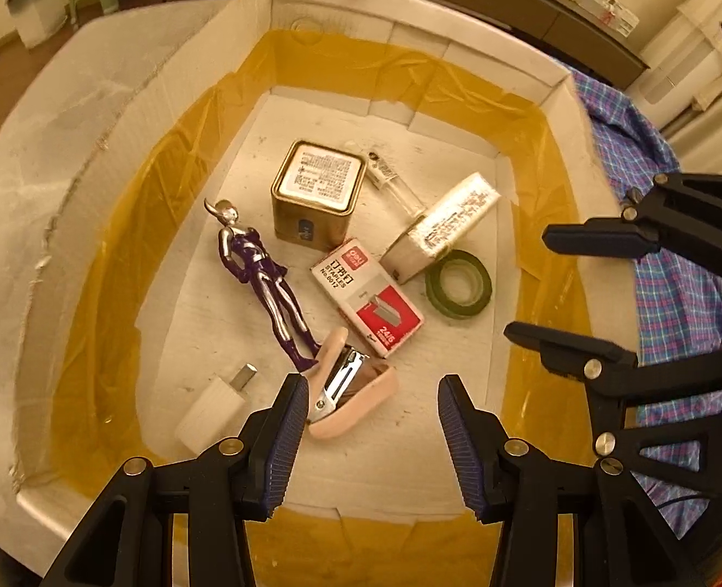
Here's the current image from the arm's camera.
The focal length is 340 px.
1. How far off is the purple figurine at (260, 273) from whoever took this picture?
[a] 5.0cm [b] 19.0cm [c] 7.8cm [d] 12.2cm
b
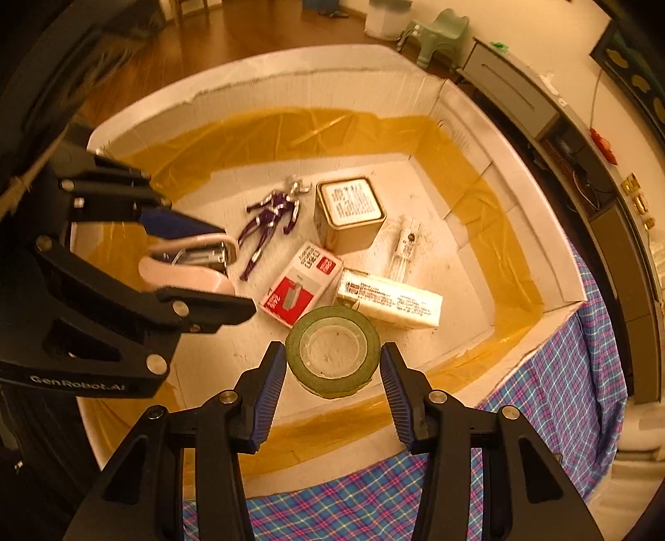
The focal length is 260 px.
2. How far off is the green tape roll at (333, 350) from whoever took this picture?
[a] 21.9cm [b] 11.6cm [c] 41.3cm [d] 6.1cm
b
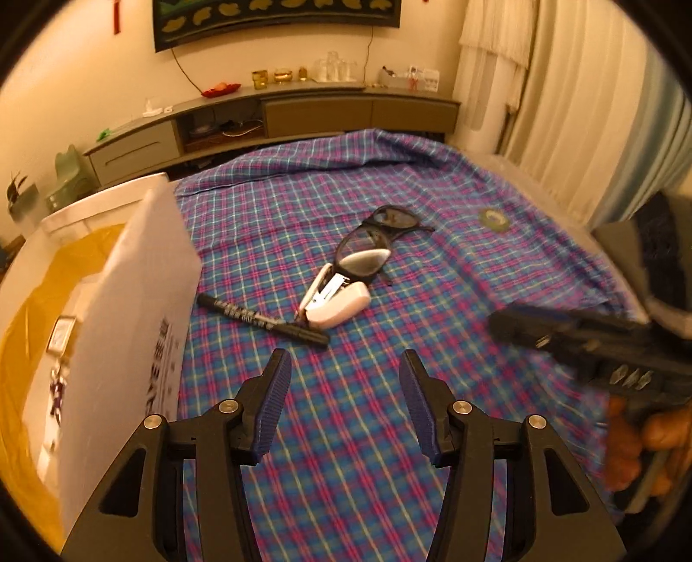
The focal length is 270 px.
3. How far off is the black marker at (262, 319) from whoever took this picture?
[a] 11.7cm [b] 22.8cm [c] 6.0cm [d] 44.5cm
b
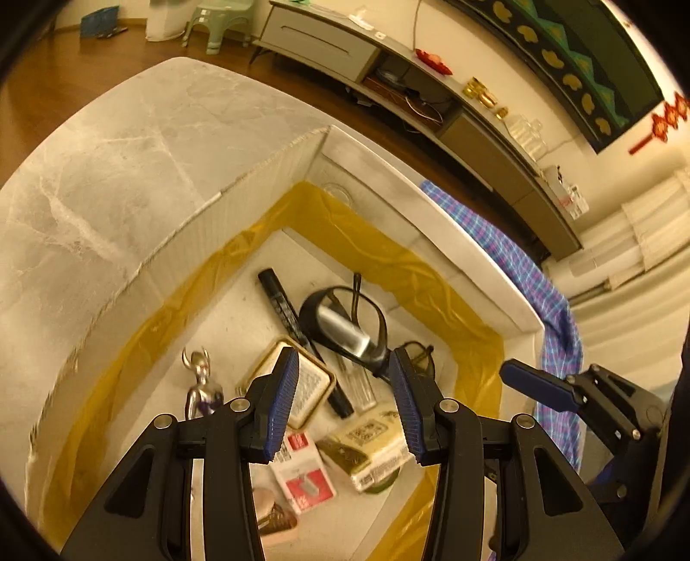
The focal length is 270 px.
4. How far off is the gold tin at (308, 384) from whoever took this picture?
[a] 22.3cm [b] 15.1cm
b
